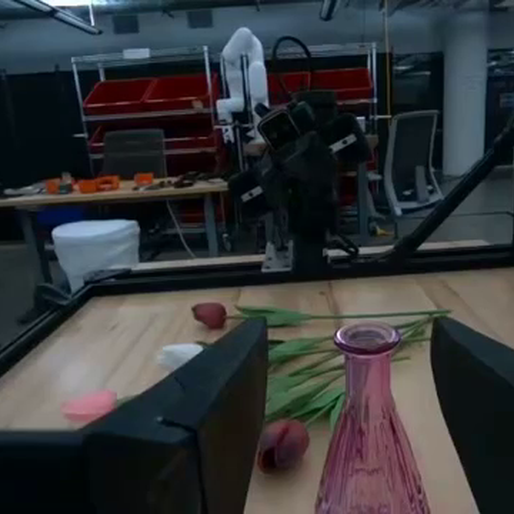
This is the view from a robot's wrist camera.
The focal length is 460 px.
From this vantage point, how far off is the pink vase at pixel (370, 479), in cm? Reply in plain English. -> Its depth is about 24.0 cm.
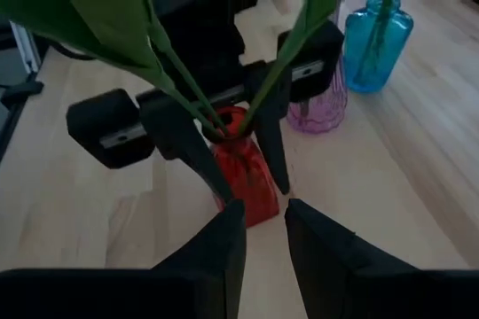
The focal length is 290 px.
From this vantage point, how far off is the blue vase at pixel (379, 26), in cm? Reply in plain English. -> Its depth is about 29.5 cm.
